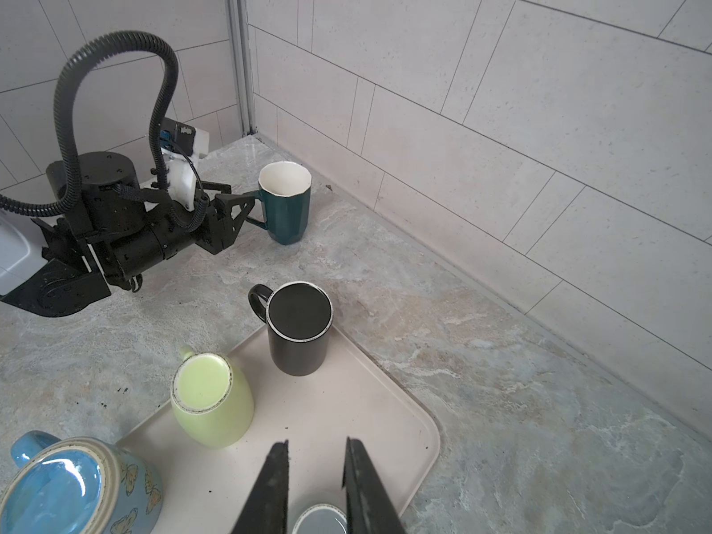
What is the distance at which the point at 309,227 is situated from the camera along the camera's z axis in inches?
22.54

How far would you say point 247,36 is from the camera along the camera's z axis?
642 mm

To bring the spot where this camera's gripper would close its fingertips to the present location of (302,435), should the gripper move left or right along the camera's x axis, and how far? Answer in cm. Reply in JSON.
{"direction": "left", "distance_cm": 5.3}

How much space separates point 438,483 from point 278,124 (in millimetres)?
725

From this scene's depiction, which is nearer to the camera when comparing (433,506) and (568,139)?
(433,506)

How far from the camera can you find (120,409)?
32.3cm

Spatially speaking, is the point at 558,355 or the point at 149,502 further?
the point at 558,355

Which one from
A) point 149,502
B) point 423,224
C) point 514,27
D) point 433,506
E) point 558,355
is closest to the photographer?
point 149,502

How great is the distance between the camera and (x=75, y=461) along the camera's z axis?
0.200 m

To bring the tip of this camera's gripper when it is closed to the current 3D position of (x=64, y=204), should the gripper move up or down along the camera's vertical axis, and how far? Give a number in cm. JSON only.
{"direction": "up", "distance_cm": 10.8}

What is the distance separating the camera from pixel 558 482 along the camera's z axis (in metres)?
0.382

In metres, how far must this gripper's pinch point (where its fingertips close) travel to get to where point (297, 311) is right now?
0.261

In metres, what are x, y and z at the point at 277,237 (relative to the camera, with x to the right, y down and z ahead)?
(-0.143, -0.046, 0.516)

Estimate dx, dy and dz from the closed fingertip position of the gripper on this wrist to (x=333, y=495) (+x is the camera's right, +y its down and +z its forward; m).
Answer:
(-0.013, 0.183, 0.228)

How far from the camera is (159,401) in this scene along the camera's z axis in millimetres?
338

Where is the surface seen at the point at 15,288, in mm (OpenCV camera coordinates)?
(-302, 16, 225)

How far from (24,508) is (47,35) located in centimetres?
59.5

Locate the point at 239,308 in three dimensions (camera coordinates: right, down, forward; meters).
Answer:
(-0.182, 0.061, 0.439)

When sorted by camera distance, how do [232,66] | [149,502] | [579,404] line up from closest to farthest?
1. [149,502]
2. [579,404]
3. [232,66]

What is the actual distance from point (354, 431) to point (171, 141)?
38.7 centimetres

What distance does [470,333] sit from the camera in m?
0.491

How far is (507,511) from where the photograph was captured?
13.74 inches

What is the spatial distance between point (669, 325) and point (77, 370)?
77.5 cm

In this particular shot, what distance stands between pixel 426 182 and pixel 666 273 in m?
0.324

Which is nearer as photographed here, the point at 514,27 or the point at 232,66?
the point at 514,27

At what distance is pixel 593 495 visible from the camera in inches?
14.99

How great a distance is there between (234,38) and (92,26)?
0.850 feet
